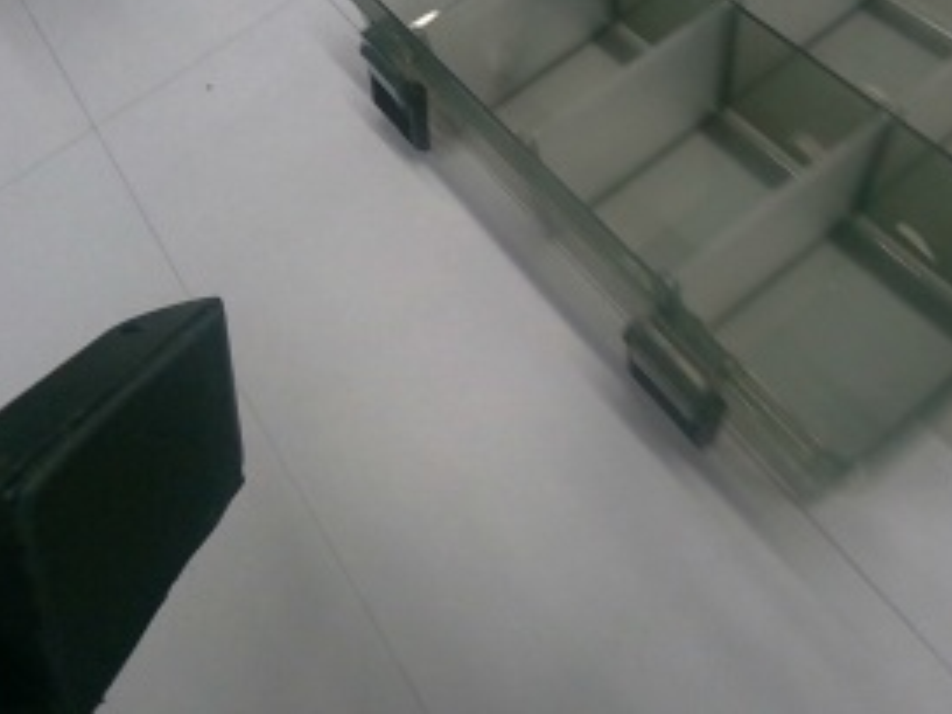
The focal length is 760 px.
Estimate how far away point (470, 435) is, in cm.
19.2
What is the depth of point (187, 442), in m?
0.080
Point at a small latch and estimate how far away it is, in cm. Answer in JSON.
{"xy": [670, 376], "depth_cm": 16.0}
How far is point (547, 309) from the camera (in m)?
0.203
